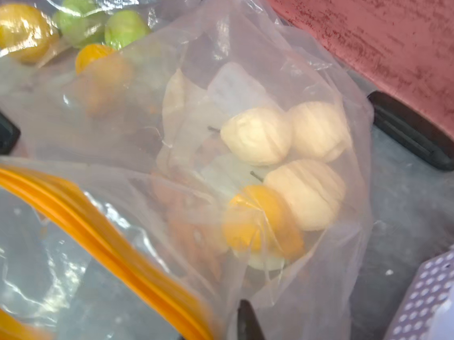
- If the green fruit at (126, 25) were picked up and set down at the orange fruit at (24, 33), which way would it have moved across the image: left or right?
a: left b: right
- a
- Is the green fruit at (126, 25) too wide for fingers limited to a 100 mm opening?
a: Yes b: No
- b
